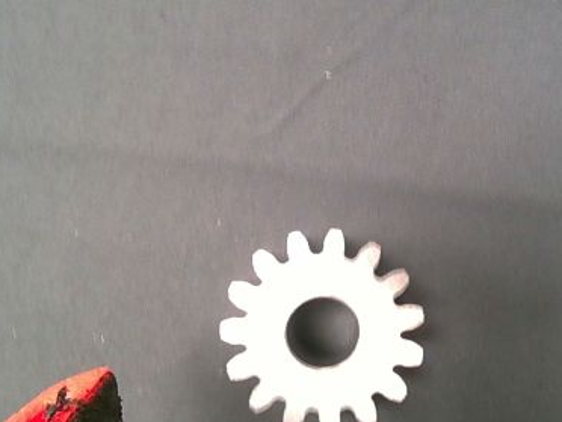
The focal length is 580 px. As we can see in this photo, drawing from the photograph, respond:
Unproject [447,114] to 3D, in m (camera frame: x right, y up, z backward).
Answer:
(0.042, 0.024, -0.142)

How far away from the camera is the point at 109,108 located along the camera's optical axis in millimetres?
151

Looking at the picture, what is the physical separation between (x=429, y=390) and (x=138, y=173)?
0.295 ft

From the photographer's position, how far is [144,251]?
14.8cm

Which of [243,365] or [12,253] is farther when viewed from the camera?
[12,253]

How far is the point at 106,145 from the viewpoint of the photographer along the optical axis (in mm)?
151

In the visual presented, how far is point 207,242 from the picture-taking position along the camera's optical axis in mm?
146

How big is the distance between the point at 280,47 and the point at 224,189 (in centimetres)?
3.8

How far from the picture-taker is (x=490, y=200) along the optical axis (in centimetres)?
13.9

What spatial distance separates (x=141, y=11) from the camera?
15.2cm

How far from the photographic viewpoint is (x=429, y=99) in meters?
0.143

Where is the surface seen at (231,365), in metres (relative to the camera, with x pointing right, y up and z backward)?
(-0.010, -0.033, -0.126)

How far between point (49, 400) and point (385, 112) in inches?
3.83

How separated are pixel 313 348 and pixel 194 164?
5.4 centimetres

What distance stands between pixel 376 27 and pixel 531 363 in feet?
0.302

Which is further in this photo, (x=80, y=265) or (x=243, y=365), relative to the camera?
(x=80, y=265)

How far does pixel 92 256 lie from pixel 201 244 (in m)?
0.027

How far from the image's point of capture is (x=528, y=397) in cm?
13.5

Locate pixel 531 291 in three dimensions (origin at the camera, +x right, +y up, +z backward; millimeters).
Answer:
(62, -20, -136)

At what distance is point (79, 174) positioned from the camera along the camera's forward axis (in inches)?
5.95
